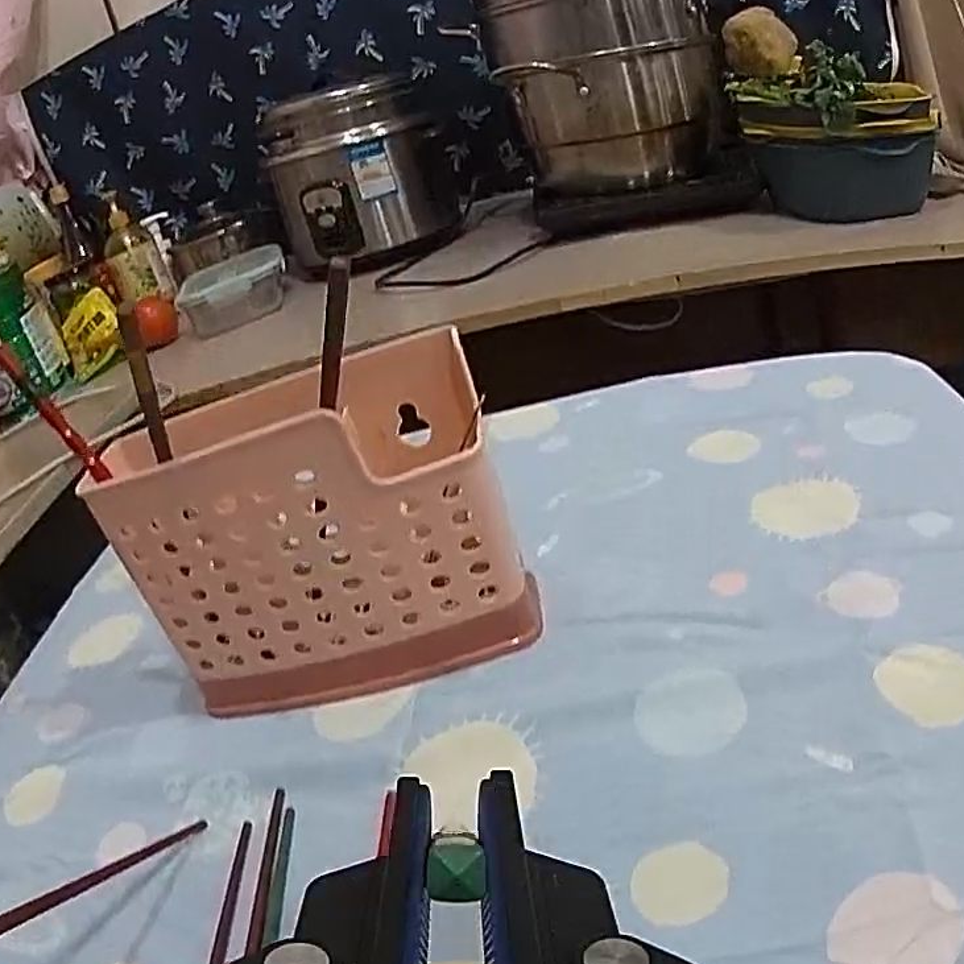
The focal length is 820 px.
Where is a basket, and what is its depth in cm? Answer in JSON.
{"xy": [309, 558], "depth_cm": 36.1}
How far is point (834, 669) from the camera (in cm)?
31.9
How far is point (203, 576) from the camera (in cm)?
37.1
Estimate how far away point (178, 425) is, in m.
0.386
